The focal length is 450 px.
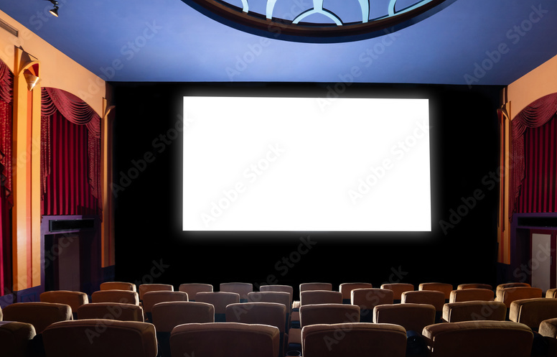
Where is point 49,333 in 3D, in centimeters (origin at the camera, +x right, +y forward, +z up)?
(-106, 215, -72)

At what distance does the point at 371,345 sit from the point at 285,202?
19.1 feet

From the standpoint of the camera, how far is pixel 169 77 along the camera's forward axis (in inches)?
322

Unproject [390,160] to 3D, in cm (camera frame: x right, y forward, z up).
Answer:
(201, 788, 32)

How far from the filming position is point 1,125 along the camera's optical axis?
549 cm

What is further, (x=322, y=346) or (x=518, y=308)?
(x=518, y=308)

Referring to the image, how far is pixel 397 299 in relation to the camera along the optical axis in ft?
18.0

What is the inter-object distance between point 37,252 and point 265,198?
349cm

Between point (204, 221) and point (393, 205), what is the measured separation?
339 cm

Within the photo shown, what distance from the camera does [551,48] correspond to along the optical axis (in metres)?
6.29

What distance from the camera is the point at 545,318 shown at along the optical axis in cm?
291

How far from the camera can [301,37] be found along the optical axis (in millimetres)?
5737

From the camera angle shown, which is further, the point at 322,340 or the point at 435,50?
the point at 435,50

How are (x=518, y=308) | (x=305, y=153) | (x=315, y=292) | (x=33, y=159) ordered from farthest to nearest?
(x=305, y=153) > (x=33, y=159) > (x=315, y=292) > (x=518, y=308)

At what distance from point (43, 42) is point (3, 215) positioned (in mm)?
2498

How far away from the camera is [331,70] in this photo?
750 centimetres

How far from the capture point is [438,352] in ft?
6.80

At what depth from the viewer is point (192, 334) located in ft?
6.87

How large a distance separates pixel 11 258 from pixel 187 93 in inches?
161

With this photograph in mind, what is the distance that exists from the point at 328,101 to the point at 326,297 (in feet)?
15.2

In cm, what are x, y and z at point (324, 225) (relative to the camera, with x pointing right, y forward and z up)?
(83, 788, -83)

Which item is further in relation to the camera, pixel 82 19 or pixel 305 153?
pixel 305 153

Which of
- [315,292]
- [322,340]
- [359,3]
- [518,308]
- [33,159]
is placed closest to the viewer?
[322,340]
